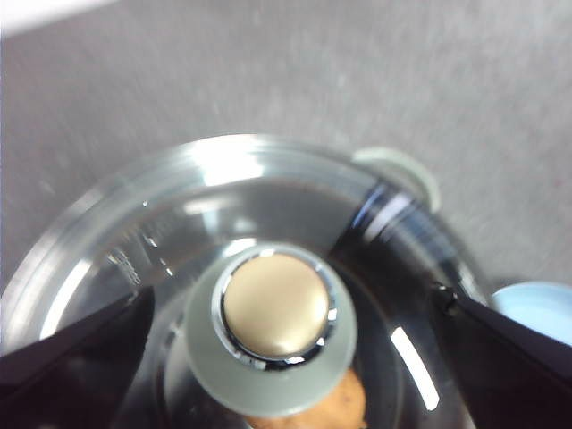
Are you pointing at the knob located at (273, 331) closely enough that the miss is under 1 centimetre? no
